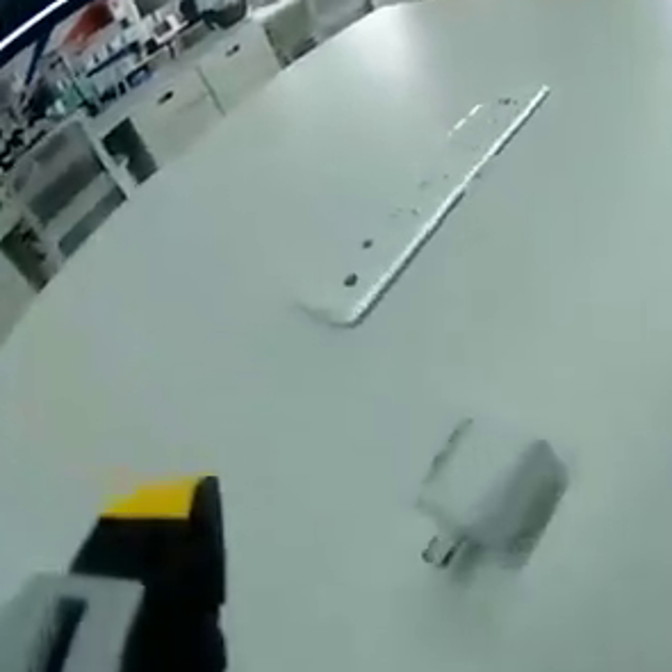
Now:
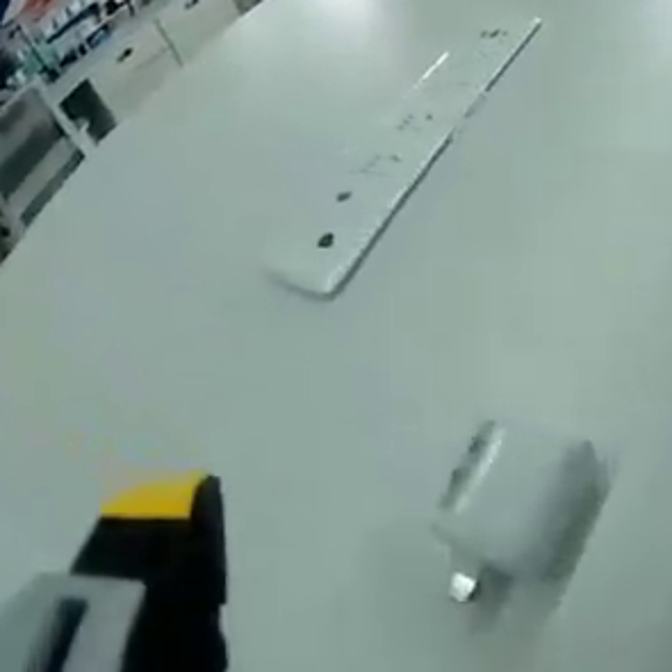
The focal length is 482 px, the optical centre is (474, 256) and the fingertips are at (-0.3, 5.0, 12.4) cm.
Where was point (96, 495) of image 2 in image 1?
[102, 497]
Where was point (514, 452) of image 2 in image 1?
[482, 443]
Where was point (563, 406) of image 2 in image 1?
[555, 416]
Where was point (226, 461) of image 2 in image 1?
[235, 470]
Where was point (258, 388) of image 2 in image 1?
[281, 401]
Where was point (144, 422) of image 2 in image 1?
[169, 433]
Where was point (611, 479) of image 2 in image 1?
[571, 471]
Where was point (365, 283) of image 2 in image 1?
[382, 315]
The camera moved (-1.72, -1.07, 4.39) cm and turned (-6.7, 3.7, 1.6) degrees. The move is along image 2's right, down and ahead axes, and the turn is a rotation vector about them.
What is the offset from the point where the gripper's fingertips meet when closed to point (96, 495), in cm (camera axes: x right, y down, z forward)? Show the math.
In image 1: (102, 497)
Lens distortion: too large to triangulate
Depth ~ 18.7 cm
Right of the camera ~ -21.9 cm
Down from the camera ~ 13.8 cm
Offset = (right, down, depth) - fingertips = (-21.9, 13.8, 18.7) - (-0.3, 5.0, 12.4) = (-21.6, 8.8, 6.3) cm
Would closing now pinch that exact spot? no
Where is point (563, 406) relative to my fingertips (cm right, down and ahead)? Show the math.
In image 1: (555, 416)
Lens distortion: small
Without the rotation = (555, 416) rotated by (6.7, -3.7, -1.6) degrees = (525, 353)
Parallax in y = 353 - 406 = -53 px
Pixels from centre = 353 - 256 = 97 px
Depth = (focal length * move down - pixels from centre * move ahead) / parallax = (482 * (-1.07) - 97 * 4.39) / (-53) = (-515.74 - 425.83) / (-53) = -941.57 / (-53) = 17.8 cm
Right of the camera ~ 3.4 cm
Down from the camera ~ 5.8 cm
Offset = (right, down, depth) - fingertips = (3.4, 5.8, 17.8) - (-0.3, 5.0, 12.4) = (3.7, 0.8, 5.4) cm
Would closing now pinch that exact spot? no
